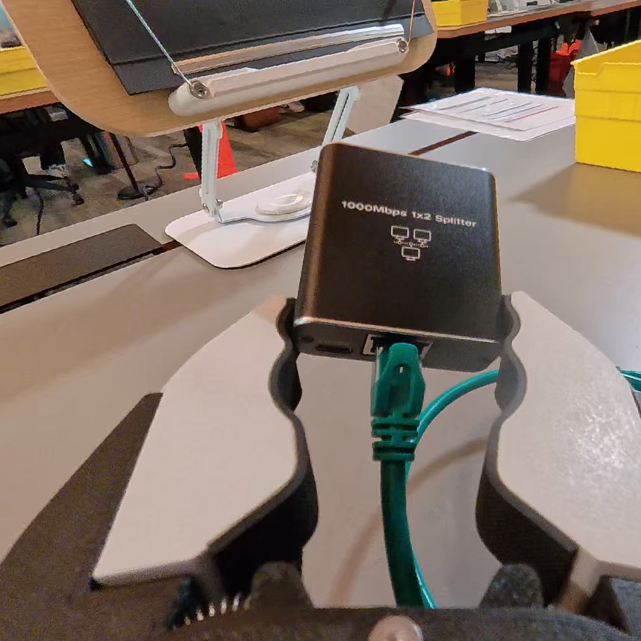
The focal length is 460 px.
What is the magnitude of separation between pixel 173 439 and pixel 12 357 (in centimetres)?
34.0

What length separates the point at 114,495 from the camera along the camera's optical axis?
7.7 cm

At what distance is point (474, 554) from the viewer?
0.172 metres

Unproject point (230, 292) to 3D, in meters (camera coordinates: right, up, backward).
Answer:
(-0.066, 0.022, -0.390)

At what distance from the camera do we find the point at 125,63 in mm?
325

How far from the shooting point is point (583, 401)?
0.260ft

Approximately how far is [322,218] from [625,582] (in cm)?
9.9

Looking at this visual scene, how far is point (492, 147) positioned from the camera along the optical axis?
0.586 m

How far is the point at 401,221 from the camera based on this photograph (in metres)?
0.122

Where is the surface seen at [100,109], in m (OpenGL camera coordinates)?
(-0.133, 0.134, -0.328)

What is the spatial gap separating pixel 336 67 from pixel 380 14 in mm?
82

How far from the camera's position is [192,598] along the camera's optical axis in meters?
0.064

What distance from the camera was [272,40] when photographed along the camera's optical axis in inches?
14.49

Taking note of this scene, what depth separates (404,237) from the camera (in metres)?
0.120

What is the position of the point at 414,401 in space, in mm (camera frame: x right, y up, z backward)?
(23, -19, -106)
